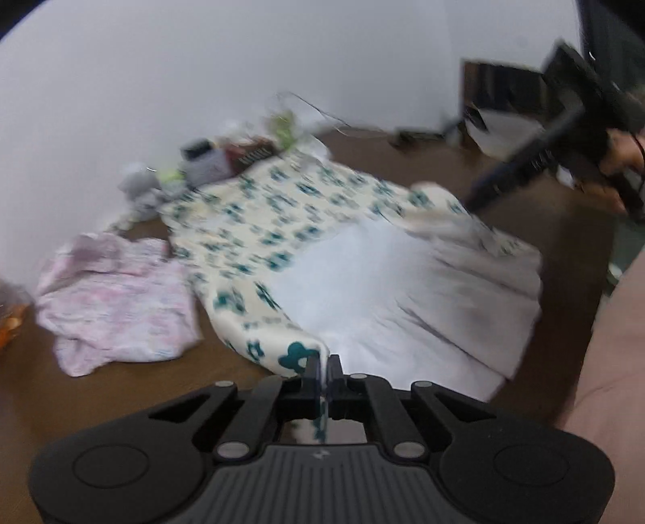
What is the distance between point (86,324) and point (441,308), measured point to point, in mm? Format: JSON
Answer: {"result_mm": 386}
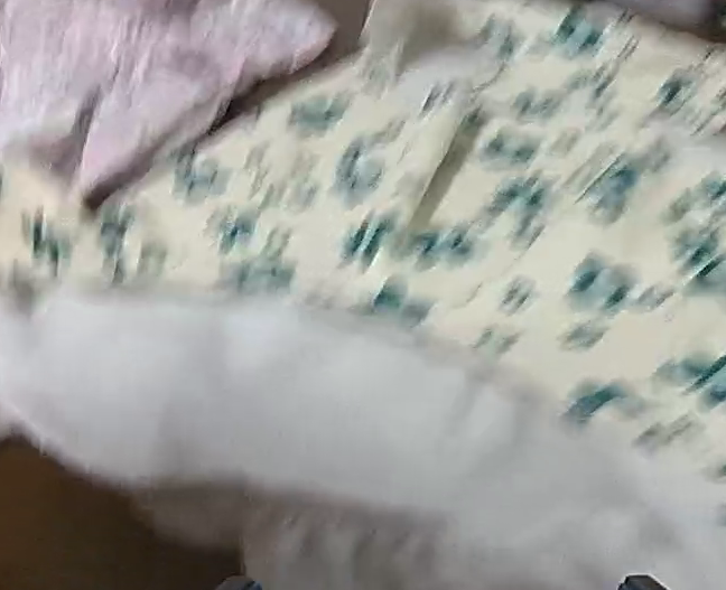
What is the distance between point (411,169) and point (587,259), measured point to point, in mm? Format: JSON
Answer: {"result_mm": 110}
